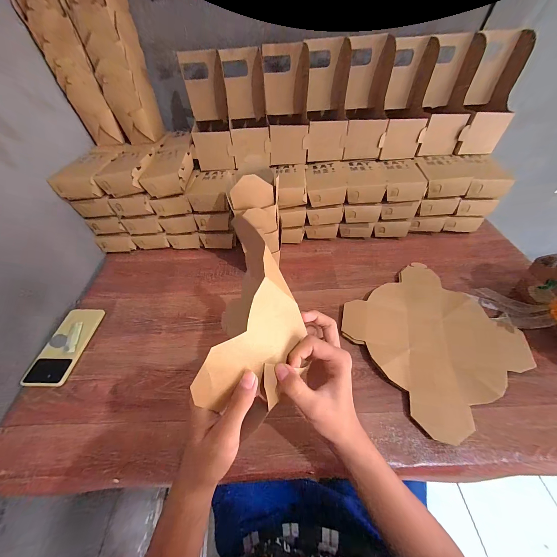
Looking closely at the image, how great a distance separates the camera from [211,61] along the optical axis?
0.562 meters

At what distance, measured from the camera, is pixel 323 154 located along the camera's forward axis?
2.085ft

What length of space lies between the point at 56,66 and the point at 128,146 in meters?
0.183

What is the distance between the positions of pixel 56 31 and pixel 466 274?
1015 mm

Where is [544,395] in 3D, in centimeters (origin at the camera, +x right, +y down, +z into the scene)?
(42.6, 18.7, 39.7)

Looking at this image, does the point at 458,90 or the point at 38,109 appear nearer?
the point at 38,109

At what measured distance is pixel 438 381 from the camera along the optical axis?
417 millimetres

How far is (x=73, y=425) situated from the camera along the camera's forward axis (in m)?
0.400

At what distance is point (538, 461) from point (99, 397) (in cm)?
67.8

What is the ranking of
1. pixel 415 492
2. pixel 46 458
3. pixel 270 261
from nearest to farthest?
pixel 270 261 < pixel 46 458 < pixel 415 492

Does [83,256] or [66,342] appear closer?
[66,342]

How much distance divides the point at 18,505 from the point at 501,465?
0.782m

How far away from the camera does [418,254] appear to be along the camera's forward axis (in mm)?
643

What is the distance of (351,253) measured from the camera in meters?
0.660

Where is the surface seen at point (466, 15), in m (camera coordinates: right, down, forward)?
(0.452, -0.631, 0.595)

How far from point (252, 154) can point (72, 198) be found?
42.7 centimetres

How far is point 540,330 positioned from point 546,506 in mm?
907

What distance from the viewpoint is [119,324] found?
519mm

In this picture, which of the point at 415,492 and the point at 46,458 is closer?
the point at 46,458

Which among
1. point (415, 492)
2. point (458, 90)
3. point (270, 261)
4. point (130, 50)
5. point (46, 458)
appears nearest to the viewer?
point (270, 261)

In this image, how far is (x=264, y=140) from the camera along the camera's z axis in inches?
23.78

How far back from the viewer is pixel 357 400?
41.2 centimetres

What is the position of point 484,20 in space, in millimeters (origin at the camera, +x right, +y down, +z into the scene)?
(494, -619, 597)
